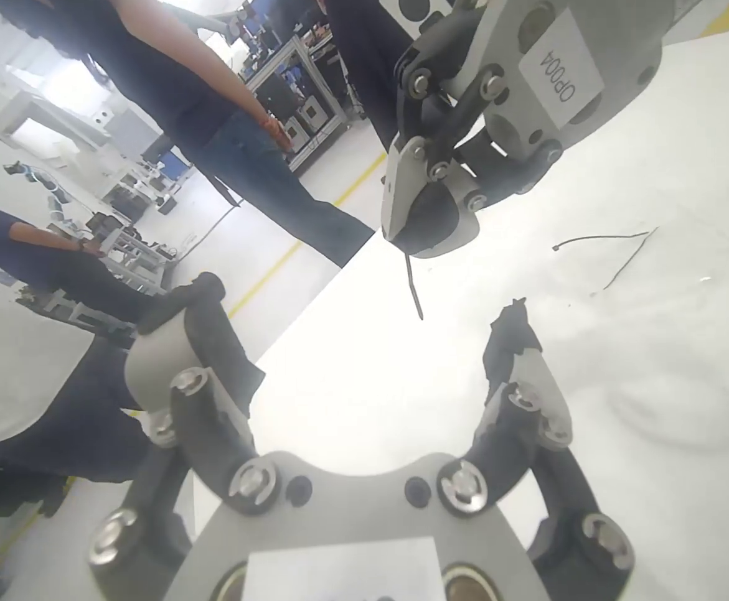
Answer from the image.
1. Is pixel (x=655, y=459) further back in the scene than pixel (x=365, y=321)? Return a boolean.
False
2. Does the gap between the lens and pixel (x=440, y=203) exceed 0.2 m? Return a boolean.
False
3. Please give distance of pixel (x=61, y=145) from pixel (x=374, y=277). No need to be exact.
Approx. 6.63 m.
